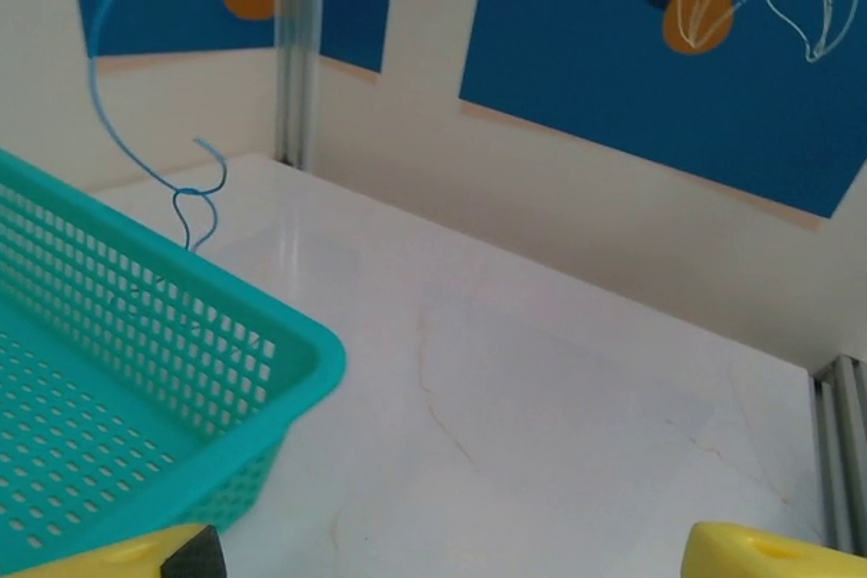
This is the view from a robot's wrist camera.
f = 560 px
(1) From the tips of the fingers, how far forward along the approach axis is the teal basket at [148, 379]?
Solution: 8.9 inches
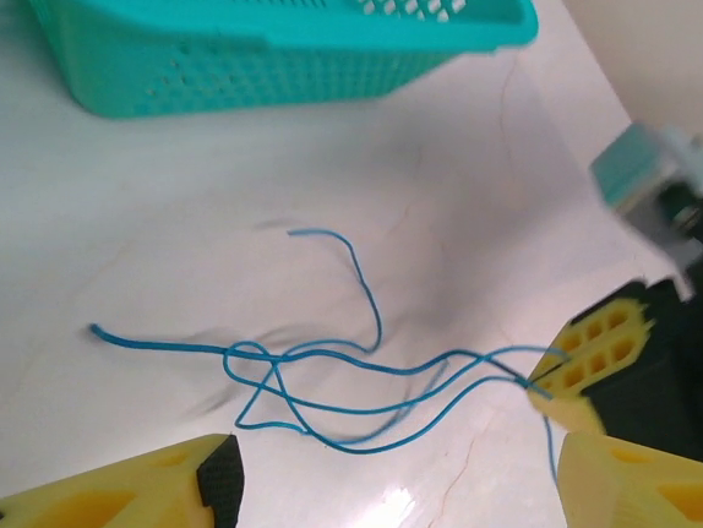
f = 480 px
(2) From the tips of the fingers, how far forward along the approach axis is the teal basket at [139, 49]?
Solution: 4.3 inches
